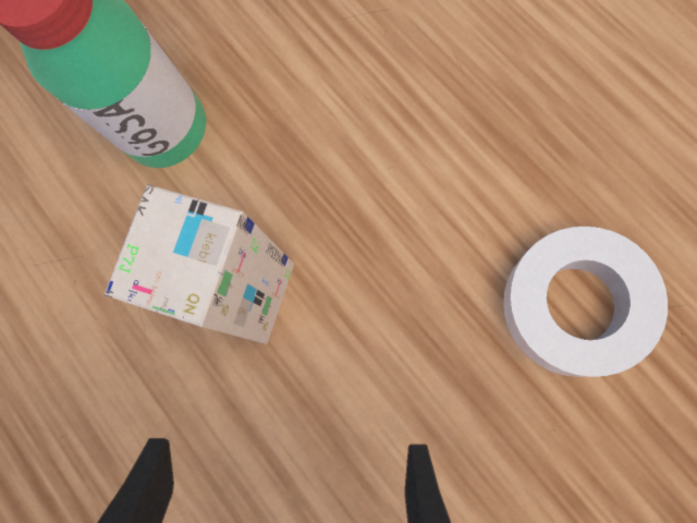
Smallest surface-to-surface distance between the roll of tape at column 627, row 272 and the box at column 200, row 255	9.4 cm
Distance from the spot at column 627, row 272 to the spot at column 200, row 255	16.4 cm
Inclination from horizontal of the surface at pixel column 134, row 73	90°
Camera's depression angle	77°
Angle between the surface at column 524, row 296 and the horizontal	0°
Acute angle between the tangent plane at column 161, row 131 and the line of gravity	0°
